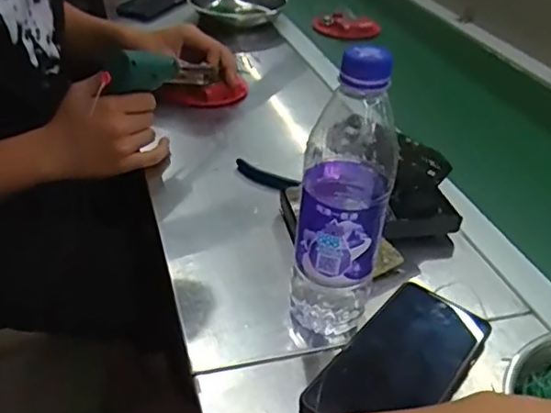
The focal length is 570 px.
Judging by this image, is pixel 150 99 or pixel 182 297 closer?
pixel 150 99

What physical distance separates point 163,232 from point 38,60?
0.29m

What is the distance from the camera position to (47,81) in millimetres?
763

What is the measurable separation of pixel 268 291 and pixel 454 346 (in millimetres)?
487

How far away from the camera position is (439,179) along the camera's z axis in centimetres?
58.0

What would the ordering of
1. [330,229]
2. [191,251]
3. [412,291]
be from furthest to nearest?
1. [191,251]
2. [412,291]
3. [330,229]

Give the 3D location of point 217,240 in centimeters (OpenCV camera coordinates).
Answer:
(-8.8, 5.2, 86.3)

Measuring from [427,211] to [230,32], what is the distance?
640 mm

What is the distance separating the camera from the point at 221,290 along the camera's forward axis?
91.7 centimetres

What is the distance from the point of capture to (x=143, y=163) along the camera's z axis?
0.66 metres

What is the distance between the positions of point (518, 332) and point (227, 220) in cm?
44.4

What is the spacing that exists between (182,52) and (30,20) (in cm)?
20.7

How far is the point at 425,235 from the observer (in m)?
0.59

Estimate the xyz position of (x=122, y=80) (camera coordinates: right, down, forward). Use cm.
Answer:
(-17.7, -14.6, 65.1)

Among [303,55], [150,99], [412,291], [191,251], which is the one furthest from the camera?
[303,55]

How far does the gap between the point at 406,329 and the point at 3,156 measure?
465mm

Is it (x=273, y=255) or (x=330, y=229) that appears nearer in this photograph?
(x=330, y=229)

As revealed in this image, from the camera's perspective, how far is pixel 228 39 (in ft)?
3.56

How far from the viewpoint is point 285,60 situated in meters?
1.16

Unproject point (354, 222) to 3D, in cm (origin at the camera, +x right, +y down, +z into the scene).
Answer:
(5.4, 1.1, 40.3)

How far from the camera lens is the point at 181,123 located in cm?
81.3

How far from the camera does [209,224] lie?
0.84 m
